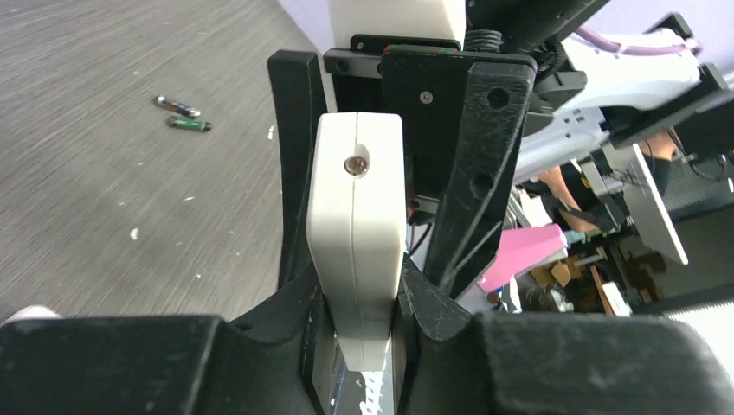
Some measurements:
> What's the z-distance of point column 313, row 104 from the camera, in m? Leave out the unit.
0.165
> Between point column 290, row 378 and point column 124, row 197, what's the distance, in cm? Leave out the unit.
31.1
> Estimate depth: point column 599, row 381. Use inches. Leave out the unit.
1.2
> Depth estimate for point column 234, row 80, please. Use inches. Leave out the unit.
18.8
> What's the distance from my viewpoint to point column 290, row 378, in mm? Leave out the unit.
64
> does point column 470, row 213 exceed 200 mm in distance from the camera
No.
